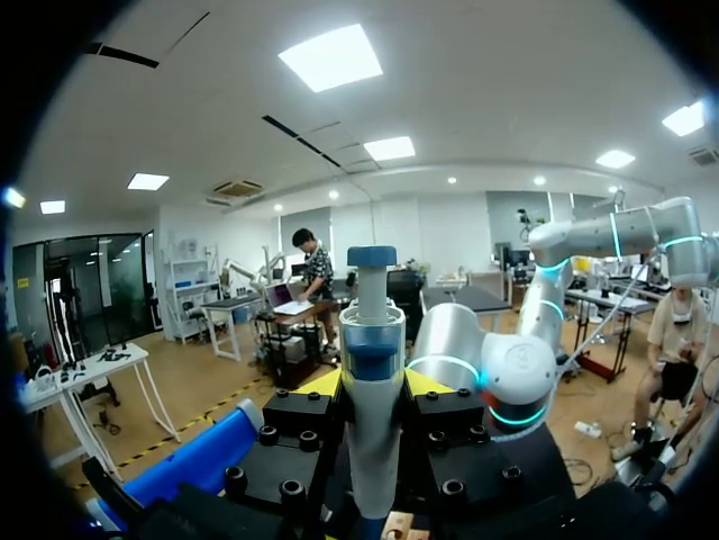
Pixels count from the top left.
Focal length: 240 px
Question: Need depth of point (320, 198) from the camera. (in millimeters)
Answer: 4848 mm

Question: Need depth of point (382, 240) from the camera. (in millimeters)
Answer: 5384 mm

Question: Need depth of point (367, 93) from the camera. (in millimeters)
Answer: 1612 mm

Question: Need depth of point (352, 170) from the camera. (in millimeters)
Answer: 3619 mm

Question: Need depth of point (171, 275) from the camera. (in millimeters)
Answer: 3090 mm

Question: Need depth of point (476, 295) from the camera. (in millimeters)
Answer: 2202 mm

